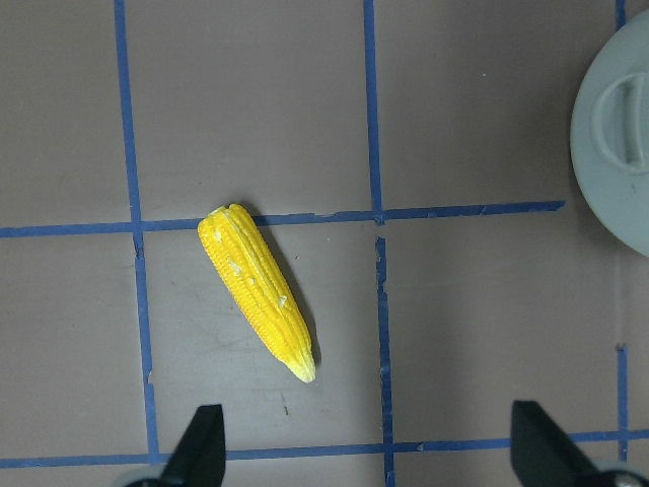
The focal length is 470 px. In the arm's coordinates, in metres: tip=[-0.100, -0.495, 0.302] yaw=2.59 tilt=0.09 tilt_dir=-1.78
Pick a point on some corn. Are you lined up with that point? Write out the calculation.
Corn: at (259, 293)
Spot straight below the gripper: (352, 294)
Offset right in the image ≈ -0.084 m
Offset up in the image ≈ 0.008 m
Image right, in the arm's axes = (cos(yaw), sin(yaw)) = (cos(2.59), sin(2.59)) = (-0.852, 0.524)
Image up, in the arm's axes = (-sin(yaw), cos(yaw)) = (-0.524, -0.852)
Move = offset right × image right + offset up × image up = -0.084 × (-0.852, 0.524) + 0.008 × (-0.524, -0.852) = (0.067, -0.051) m
Goal = tip + move = (-0.100, -0.495) + (0.067, -0.051) = (-0.033, -0.546) m
Distance to move = √(0.067² + (-0.051)²) = 0.084 m
Lined up (within 0.02 m)? 0.084 ≥ 0.02, so no
